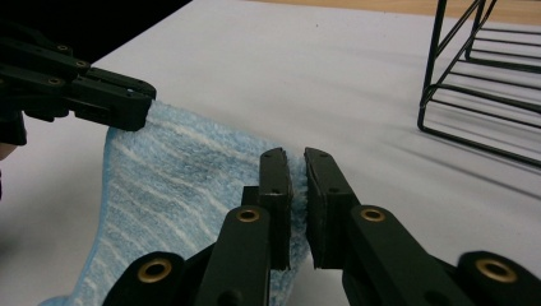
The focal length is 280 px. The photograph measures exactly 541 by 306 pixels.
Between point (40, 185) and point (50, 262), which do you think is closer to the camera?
point (50, 262)

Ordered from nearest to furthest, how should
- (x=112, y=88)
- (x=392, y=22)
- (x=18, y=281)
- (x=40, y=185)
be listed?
(x=112, y=88), (x=18, y=281), (x=40, y=185), (x=392, y=22)

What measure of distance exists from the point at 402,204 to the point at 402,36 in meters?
0.22

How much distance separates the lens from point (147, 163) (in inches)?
6.57

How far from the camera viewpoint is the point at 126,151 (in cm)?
17.1

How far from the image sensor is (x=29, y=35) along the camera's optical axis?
17.2 cm

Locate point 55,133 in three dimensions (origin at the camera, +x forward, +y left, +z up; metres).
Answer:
(0.363, 0.283, 0.026)

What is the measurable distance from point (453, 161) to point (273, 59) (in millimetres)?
235

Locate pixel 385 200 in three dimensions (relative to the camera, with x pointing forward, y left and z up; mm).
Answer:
(193, -81, -34)

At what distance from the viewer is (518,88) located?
0.750ft

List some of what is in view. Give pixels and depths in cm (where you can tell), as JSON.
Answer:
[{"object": "cloth", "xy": [185, 172]}, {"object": "rack", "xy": [485, 82], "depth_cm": 24.2}]

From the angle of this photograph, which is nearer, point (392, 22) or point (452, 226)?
point (452, 226)

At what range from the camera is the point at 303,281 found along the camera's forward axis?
171 millimetres

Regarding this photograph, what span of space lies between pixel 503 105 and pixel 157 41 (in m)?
0.49

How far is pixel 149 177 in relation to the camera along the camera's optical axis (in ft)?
0.55

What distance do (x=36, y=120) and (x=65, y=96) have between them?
34.2cm

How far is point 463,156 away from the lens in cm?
20.0

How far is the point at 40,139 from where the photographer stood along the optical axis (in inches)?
14.20
